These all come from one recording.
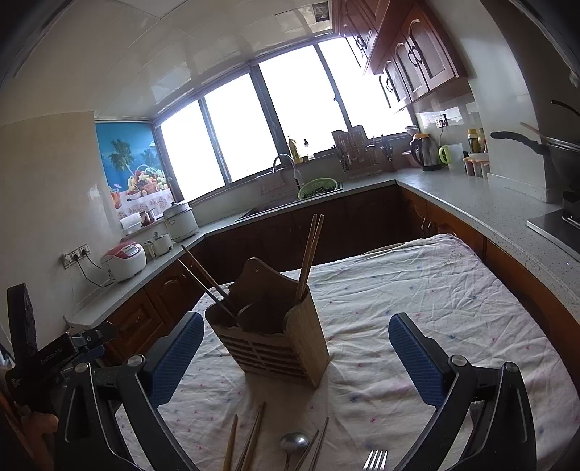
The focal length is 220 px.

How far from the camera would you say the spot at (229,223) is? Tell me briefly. 1.68 m, roughly.
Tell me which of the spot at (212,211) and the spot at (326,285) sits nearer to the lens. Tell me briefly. The spot at (326,285), it seems.
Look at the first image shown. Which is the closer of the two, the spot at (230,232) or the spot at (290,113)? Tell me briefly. The spot at (230,232) is closer.
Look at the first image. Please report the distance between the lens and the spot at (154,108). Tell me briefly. I'd say 1.78 m.
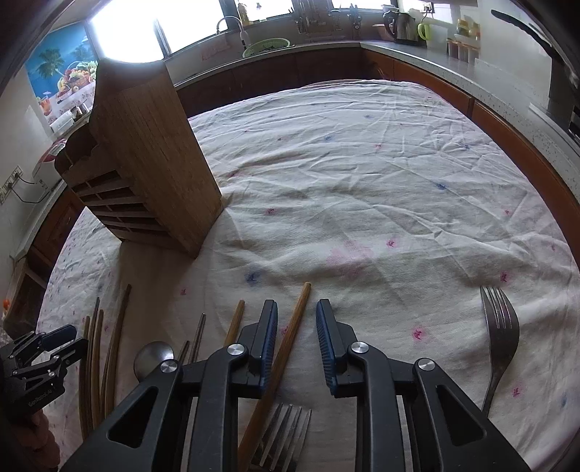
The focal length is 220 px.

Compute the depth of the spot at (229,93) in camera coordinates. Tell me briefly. I'd estimate 1.01 m.
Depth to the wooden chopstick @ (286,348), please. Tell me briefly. Maybe 0.12 m.
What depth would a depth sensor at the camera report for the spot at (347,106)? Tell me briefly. The depth is 0.28 m.
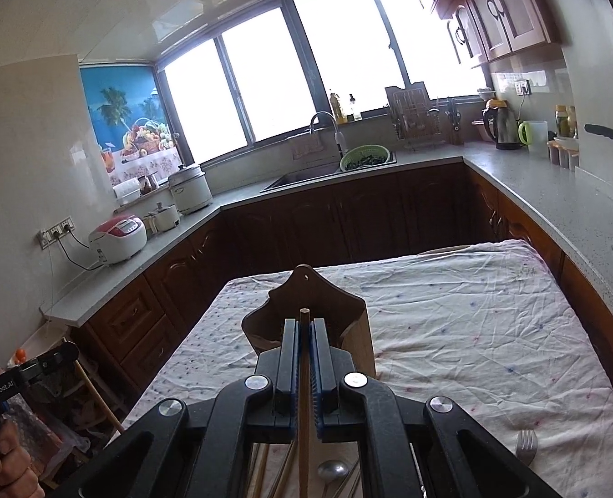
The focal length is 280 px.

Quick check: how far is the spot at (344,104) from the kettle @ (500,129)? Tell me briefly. About 1.05 m, straight-line.
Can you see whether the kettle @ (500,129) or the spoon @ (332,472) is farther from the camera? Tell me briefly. It's the kettle.
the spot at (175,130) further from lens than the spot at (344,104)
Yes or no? Yes
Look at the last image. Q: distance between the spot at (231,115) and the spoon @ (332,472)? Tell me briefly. They're about 2.44 m apart.
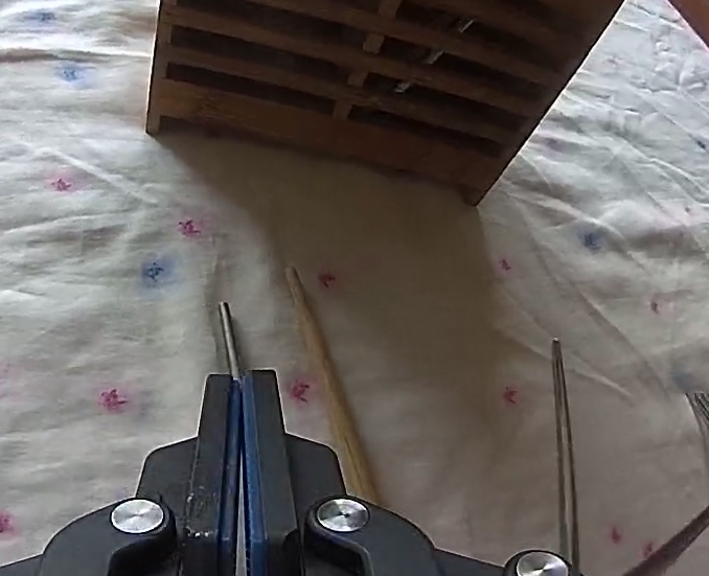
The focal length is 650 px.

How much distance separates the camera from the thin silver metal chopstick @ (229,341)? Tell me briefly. Somewhere near 0.19 m.
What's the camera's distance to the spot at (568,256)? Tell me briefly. About 0.27 m.
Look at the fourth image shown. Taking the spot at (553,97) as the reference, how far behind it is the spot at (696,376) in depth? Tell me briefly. Around 0.04 m deeper.
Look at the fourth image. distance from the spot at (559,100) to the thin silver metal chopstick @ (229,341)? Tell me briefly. Straight line: 0.24 m.
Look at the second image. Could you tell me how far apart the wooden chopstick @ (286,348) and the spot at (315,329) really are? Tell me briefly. About 0.02 m, straight-line.
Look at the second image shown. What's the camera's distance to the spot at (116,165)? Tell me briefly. Maybe 0.09 m.
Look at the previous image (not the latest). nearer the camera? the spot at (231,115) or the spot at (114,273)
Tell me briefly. Should be the spot at (114,273).
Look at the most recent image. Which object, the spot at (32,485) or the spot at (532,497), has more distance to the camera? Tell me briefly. The spot at (532,497), by depth.
